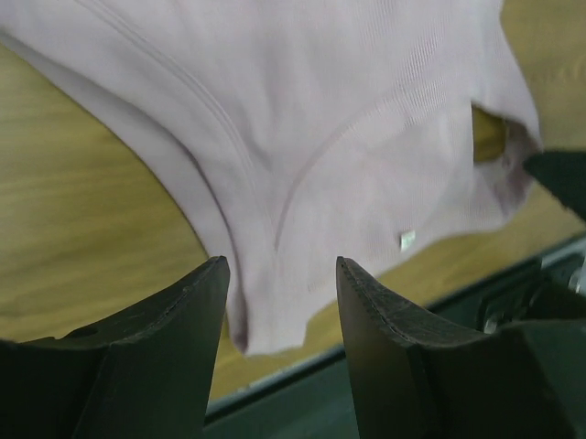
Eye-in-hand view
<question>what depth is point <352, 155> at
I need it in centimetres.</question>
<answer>22.4 centimetres</answer>
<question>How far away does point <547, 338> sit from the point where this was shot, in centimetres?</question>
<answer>3.3 centimetres</answer>
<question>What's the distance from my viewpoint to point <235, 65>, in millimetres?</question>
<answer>170 millimetres</answer>
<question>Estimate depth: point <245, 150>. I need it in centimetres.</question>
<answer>18.8 centimetres</answer>
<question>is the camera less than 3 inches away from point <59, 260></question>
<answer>no</answer>
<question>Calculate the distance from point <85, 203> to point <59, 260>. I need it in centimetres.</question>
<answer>3.0 centimetres</answer>
